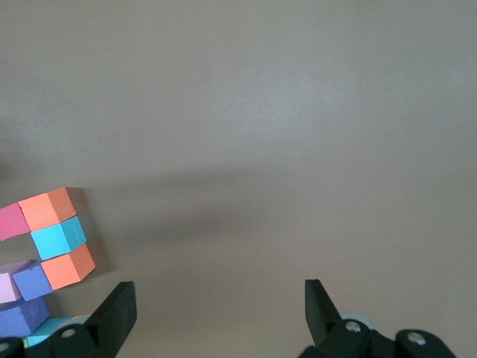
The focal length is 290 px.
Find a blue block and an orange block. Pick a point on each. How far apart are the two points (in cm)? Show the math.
Blue block: at (55, 240), depth ≈ 54.2 cm
Orange block: at (47, 209), depth ≈ 53.5 cm
Gap across the image ≈ 6.1 cm
Depth gap = 54.2 − 53.5 = 0.7 cm
Distance = √(gap across the image² + depth gap²) = √(6.1² + 0.7²) = 6.1 cm
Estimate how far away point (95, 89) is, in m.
0.560
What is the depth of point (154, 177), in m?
0.586
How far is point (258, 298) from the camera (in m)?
0.627
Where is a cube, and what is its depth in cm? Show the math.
Position in the image: (13, 225)
Edges: (6, 207), (15, 235)
Apparent size = √((15 − 6)² + (235 − 207)²) = 29 px
Physical size ≈ 5.6 cm
Depth = focal length × physical size ÷ apparent size = 290 × 5.6 ÷ 29 = 56.0 cm
